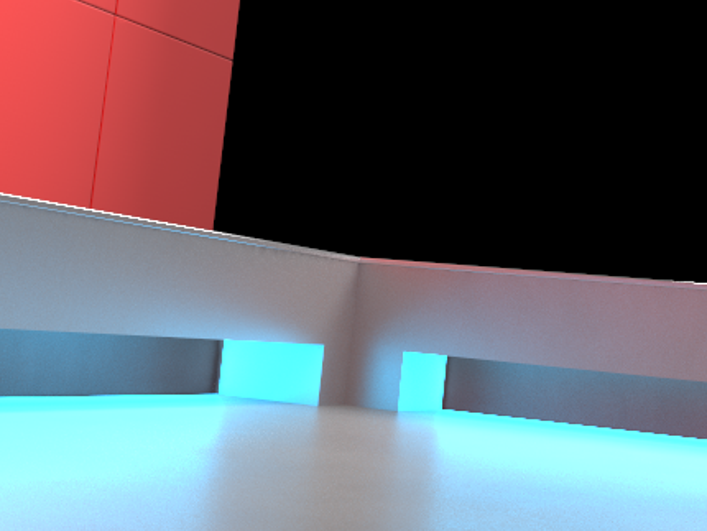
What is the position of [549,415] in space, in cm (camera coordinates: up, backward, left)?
(-26, -258, -35)

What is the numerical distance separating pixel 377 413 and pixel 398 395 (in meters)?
0.11

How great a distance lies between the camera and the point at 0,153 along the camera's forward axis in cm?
291

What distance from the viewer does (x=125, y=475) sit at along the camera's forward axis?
1276 millimetres

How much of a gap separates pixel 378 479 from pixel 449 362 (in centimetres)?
127

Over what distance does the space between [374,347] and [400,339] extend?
50mm

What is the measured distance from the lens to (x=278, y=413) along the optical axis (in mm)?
2192

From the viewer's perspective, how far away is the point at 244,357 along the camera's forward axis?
8.25 feet

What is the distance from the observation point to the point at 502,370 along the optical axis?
263 centimetres

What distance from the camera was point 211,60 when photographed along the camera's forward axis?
11.6 feet

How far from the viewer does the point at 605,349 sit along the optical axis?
2340mm

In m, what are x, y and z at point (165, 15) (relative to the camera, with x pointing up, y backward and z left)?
(0.57, -3.36, 0.43)

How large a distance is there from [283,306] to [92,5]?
1109 millimetres

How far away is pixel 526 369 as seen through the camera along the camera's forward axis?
261 cm

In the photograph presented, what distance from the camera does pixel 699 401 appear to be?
2467 millimetres

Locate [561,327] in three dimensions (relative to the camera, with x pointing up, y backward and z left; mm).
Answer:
(-102, -2376, -339)

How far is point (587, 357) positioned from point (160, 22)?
147 cm

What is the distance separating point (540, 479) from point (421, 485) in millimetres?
204
